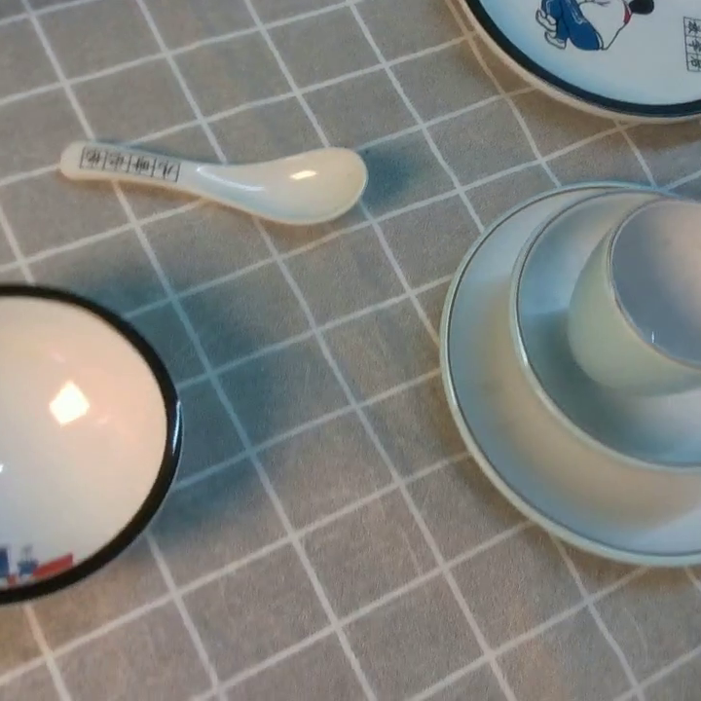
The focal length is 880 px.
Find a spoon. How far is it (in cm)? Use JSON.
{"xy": [300, 188], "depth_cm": 38.6}
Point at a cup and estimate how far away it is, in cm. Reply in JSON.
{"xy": [677, 298], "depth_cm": 33.5}
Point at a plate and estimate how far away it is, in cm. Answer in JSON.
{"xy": [642, 59], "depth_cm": 47.3}
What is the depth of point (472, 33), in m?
0.46
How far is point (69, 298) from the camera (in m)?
0.31
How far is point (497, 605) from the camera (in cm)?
35.6
